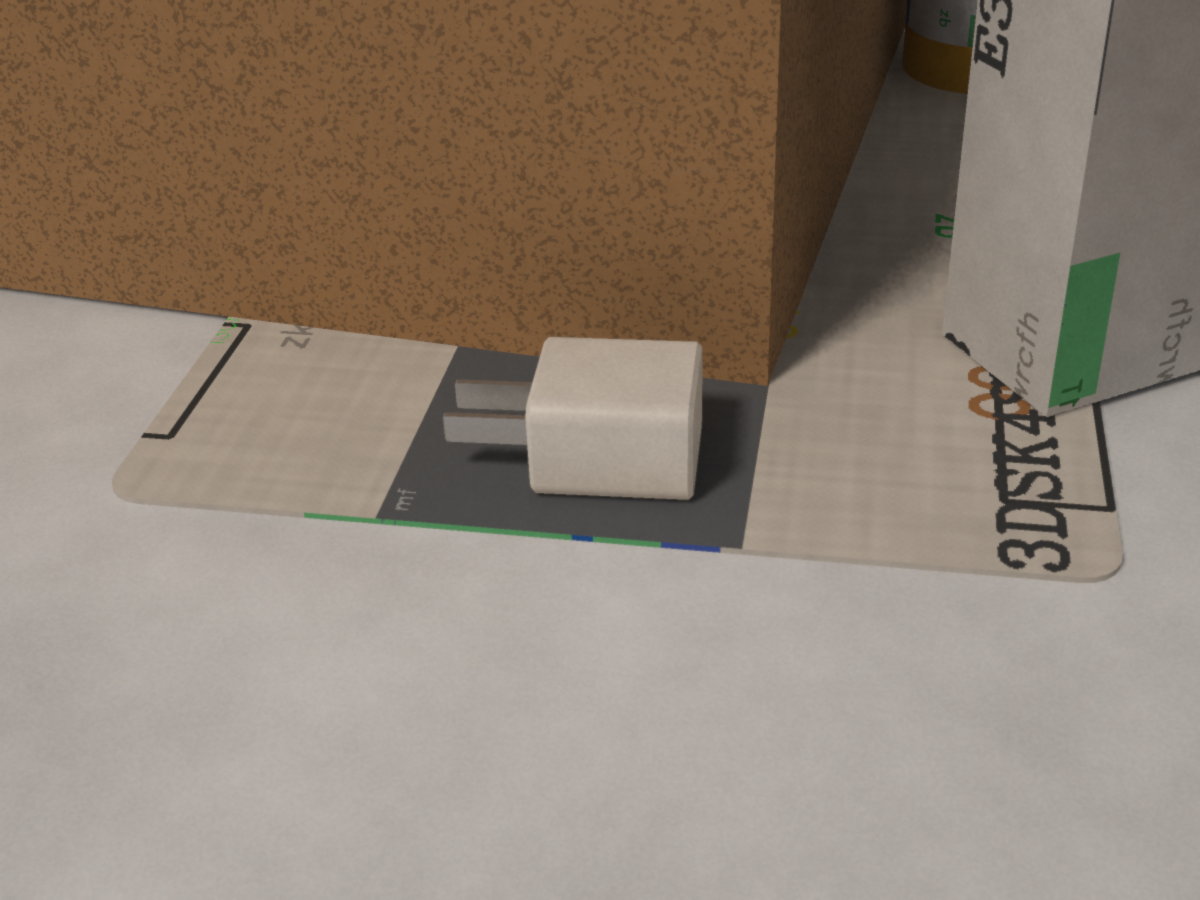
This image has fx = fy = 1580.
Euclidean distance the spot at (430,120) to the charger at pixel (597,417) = 0.081m
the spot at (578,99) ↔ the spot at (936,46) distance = 0.199m
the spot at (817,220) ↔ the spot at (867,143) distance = 0.076m
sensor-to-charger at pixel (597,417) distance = 0.310m
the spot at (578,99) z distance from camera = 0.330m
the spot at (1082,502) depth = 0.317m
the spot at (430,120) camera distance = 0.343m
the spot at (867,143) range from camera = 0.463m
